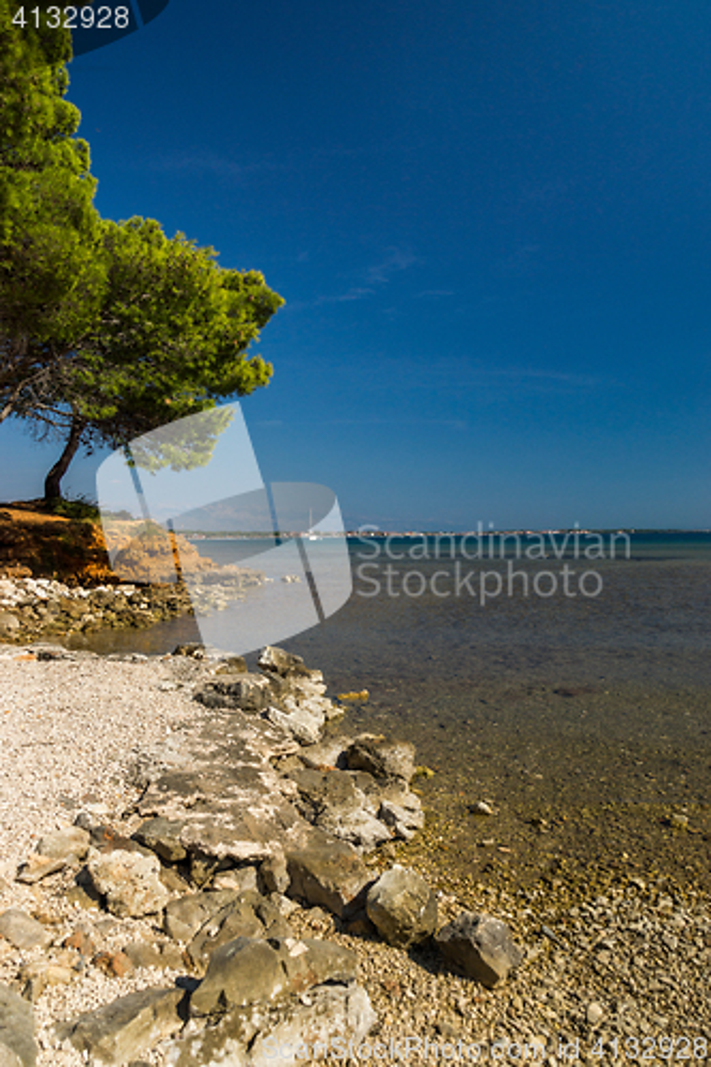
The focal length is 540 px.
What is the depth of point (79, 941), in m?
2.822
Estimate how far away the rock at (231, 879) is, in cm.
367.4
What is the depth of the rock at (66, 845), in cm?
344.2
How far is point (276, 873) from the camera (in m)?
3.755
